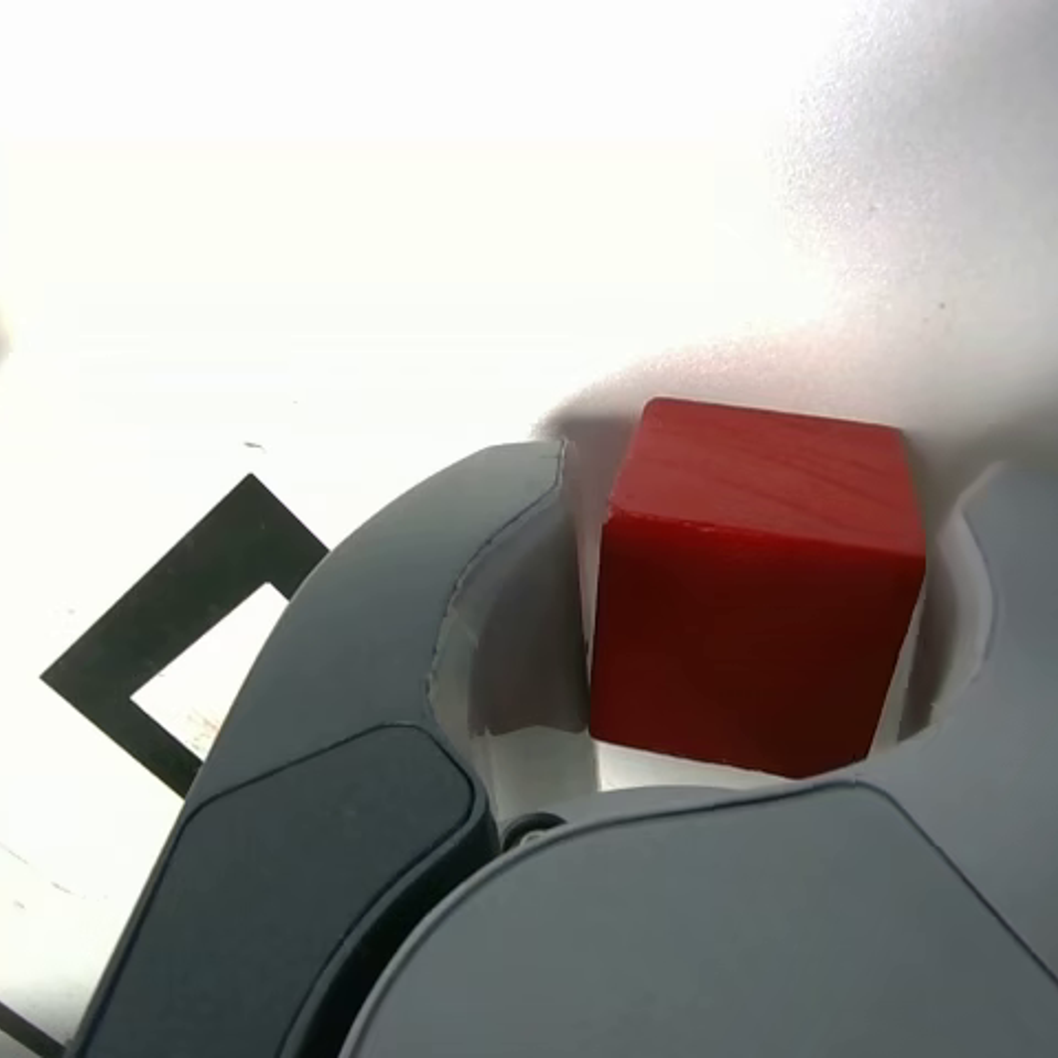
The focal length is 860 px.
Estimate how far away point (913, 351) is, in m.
0.13
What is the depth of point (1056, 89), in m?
0.11
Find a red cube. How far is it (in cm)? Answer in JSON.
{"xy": [759, 594], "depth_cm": 11.1}
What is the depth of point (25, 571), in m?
0.20
